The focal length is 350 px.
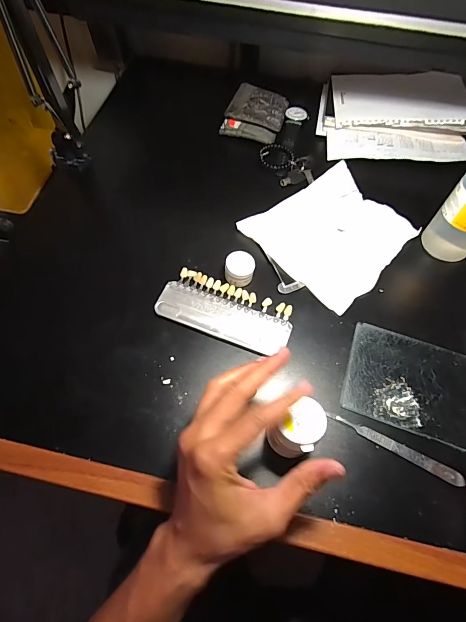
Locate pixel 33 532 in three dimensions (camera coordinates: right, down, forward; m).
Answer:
(-0.564, 0.625, 1.001)

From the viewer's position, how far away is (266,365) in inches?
10.93

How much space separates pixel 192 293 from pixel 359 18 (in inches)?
13.81

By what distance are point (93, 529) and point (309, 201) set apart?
43.34 inches

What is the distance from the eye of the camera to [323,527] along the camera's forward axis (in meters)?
0.30

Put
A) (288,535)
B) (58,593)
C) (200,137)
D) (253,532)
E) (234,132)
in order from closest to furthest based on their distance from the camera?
1. (253,532)
2. (288,535)
3. (234,132)
4. (200,137)
5. (58,593)

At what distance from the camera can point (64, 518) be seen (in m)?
1.04

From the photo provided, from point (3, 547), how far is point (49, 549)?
0.391 feet

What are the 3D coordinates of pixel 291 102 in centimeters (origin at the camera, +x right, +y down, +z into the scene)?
(9.7, -34.8, 59.1)

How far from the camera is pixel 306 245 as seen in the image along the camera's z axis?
0.45 m

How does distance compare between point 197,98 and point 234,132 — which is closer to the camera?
point 234,132

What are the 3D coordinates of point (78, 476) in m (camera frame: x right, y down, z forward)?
(-0.136, 0.146, 0.312)

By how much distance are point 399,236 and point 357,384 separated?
8.19 inches

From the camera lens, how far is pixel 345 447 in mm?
335

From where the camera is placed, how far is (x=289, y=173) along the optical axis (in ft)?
1.69

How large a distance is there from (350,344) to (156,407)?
216 mm

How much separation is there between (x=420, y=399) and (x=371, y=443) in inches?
2.79

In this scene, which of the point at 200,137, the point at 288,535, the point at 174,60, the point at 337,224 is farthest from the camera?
the point at 200,137

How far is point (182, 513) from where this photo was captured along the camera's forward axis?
10.12 inches

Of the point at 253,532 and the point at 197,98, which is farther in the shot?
the point at 197,98

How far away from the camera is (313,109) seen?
0.58m

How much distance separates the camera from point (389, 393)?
1.175ft
